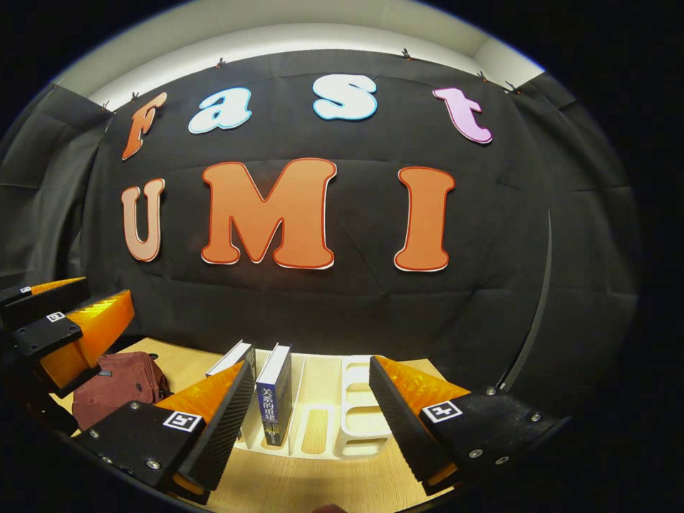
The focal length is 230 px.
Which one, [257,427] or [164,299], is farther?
[164,299]

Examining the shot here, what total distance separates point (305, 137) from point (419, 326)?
2.086 ft

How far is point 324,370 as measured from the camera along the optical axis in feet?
1.428

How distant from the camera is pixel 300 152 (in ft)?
1.616

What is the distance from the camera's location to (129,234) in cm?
52.6

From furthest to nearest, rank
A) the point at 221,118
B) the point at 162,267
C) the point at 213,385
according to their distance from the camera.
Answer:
the point at 162,267 → the point at 221,118 → the point at 213,385

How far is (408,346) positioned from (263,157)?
0.710 metres

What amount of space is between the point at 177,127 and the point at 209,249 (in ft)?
1.585

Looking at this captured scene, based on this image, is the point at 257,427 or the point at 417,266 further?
the point at 417,266

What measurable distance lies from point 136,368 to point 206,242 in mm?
436

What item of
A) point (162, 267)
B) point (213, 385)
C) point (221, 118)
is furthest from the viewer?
point (162, 267)

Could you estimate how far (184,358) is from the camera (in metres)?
0.556

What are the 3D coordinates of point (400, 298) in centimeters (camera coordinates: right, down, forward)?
(15.2, 12.0, 56.7)

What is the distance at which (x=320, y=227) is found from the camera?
0.516 m

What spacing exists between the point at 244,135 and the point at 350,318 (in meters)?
0.618

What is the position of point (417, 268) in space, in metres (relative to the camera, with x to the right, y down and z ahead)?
(0.185, 0.031, 0.541)

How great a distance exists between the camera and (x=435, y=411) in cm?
7.0

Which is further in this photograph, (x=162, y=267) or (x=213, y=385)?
(x=162, y=267)

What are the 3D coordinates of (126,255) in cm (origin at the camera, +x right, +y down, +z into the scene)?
(-75.8, -1.2, 54.7)

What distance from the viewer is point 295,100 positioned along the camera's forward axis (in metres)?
0.474

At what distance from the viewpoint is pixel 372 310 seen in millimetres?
574

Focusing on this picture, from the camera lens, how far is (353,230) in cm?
52.0

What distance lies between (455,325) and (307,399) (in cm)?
47.2
